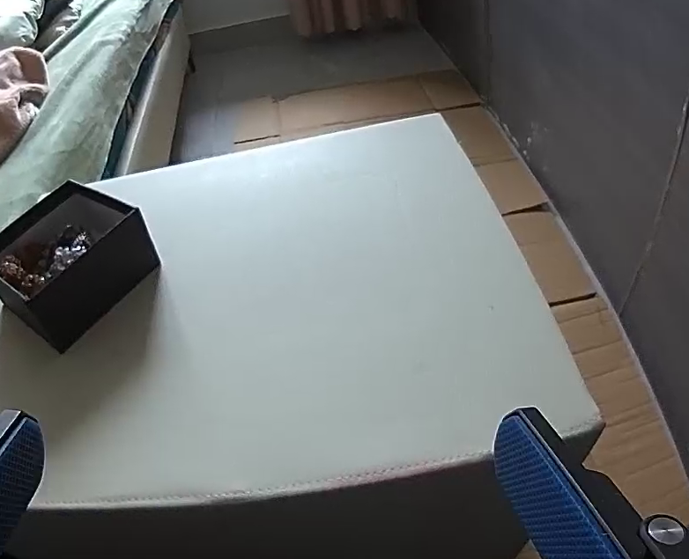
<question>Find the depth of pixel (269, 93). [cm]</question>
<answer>158.1 centimetres</answer>
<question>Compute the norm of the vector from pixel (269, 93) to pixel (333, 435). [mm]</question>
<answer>1451 millimetres</answer>
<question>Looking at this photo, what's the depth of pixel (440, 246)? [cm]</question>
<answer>40.5 centimetres</answer>
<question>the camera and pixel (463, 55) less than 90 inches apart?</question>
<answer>yes</answer>
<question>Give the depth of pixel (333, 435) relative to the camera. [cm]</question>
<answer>30.7 centimetres</answer>
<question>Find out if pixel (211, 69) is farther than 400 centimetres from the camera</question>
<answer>no</answer>
